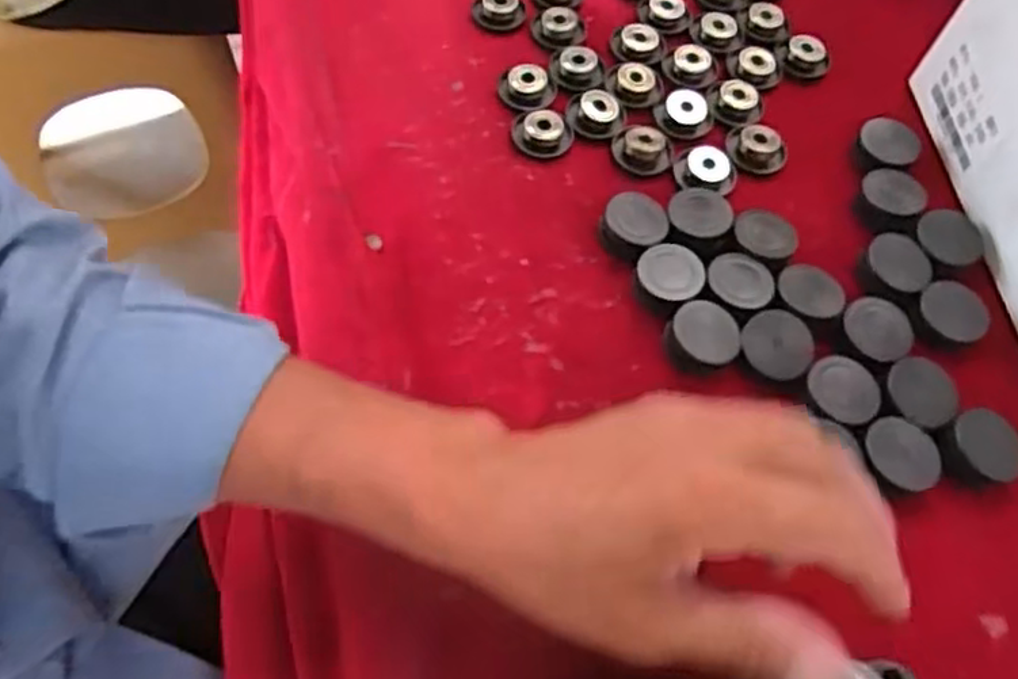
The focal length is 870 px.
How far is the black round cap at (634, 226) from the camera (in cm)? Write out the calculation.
Endpoints: (630, 190), (630, 262)
Real size ≈ 3.7 cm
Size in pixels = 262 - 190 = 72 px
Distance = focal length × real size / size in pixels = 870 × 3.7 / 72 = 44.7 cm
